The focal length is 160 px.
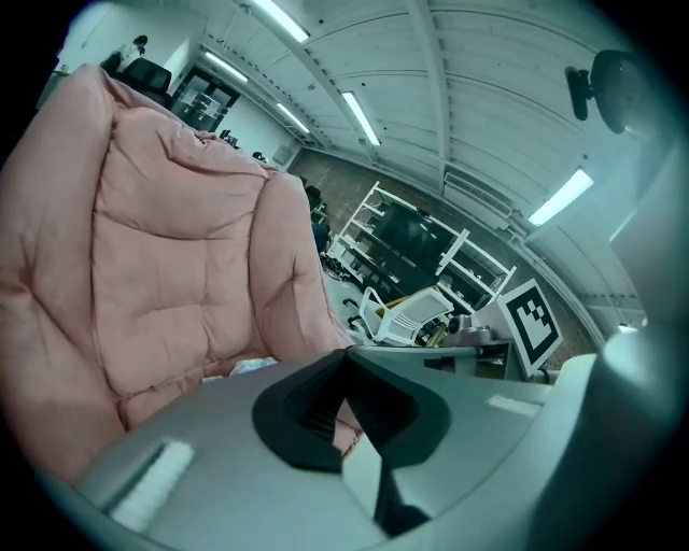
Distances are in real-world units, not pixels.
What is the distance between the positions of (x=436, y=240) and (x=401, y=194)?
170.9 centimetres

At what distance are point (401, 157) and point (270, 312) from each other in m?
4.258

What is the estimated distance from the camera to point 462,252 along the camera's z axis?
2821mm

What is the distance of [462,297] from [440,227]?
1337 millimetres

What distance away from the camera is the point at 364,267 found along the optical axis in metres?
3.429

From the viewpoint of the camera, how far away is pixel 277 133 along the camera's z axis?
12.858 feet

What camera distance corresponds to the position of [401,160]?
3326 millimetres

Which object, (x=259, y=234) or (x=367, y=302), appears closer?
(x=259, y=234)

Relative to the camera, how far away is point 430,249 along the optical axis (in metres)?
2.626

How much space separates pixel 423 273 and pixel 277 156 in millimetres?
5568

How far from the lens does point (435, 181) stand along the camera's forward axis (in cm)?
313.9

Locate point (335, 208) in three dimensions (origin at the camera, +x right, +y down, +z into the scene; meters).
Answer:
(-0.261, -1.832, 4.354)

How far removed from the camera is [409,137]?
2.452 meters

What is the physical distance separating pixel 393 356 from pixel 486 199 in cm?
347.5

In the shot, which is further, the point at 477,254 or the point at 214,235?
the point at 477,254

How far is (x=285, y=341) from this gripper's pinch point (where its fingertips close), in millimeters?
328

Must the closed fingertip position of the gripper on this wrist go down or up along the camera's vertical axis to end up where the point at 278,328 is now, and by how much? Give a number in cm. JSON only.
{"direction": "down", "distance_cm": 8.9}

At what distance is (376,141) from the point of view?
2635 millimetres

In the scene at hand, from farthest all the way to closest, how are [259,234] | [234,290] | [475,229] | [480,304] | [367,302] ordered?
[475,229] > [480,304] > [367,302] > [259,234] > [234,290]

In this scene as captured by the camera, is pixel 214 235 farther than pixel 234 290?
No

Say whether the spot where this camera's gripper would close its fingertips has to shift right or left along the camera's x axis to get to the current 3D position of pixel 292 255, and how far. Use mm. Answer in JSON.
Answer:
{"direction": "left", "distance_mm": 149}

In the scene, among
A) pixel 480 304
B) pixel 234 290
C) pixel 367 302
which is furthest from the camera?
pixel 480 304

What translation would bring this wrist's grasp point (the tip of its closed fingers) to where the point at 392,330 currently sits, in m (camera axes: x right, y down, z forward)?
(0.358, 0.388, 1.075)

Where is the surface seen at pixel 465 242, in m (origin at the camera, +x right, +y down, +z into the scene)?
(2.108, -0.541, 2.434)

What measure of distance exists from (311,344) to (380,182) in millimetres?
4431

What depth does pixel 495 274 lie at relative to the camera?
8.108ft

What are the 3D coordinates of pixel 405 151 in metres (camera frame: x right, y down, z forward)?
(1.303, -2.641, 2.896)
